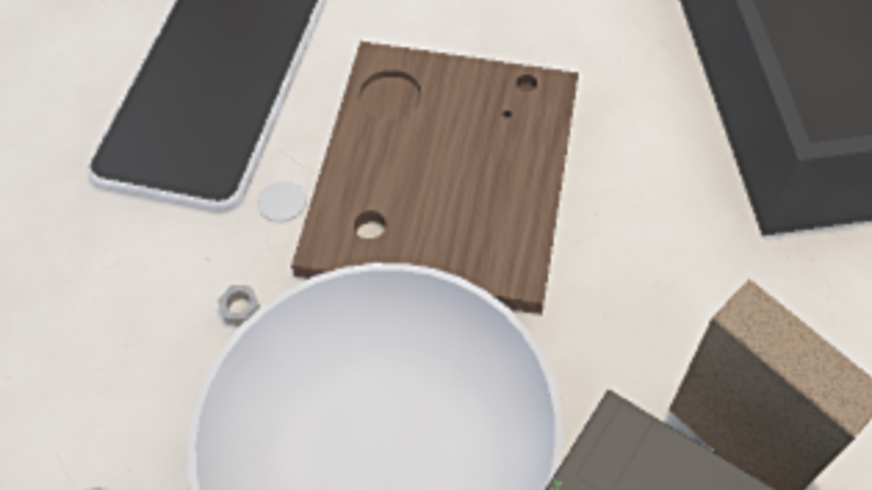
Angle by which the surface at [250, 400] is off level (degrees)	48
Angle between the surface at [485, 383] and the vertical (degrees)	52
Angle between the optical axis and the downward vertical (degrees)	29
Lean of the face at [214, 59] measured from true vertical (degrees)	90
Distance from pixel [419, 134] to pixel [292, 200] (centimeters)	6.9
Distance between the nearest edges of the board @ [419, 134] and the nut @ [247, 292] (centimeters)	1.9
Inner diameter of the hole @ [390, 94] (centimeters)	3.1
